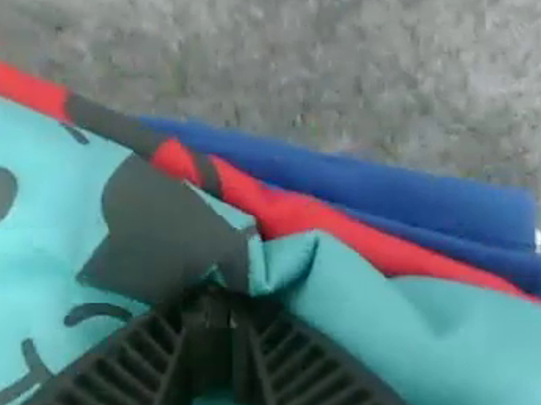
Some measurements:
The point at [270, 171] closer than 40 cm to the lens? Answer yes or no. yes
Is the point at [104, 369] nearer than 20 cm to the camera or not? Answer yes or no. yes
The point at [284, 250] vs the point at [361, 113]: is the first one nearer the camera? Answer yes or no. yes
